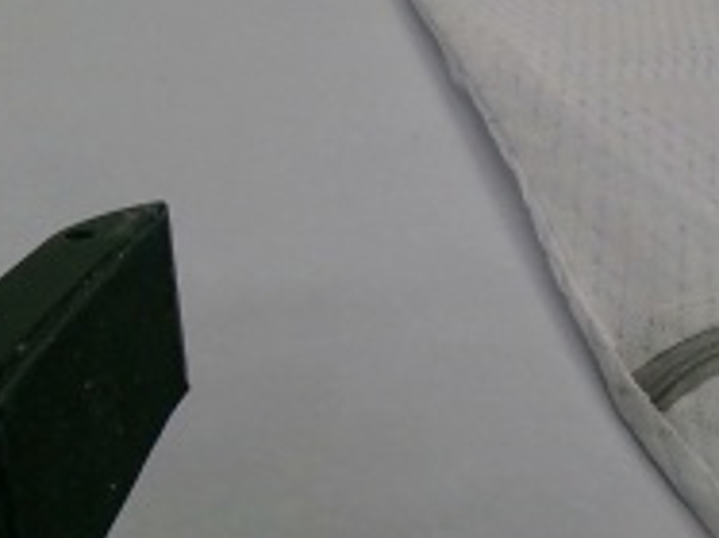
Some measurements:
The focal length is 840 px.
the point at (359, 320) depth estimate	197 mm
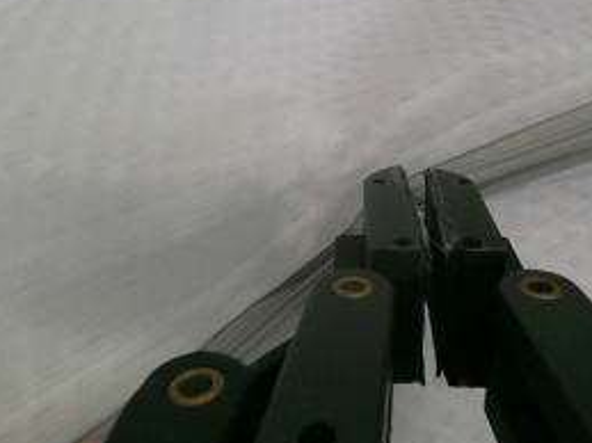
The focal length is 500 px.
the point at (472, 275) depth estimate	75 mm
